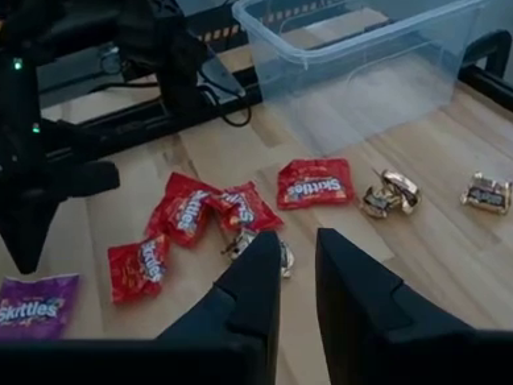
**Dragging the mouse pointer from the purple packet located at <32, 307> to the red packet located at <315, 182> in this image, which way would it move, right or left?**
right

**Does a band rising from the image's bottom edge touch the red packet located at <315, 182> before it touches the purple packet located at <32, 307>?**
no

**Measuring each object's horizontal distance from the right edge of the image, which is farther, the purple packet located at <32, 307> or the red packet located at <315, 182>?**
the purple packet

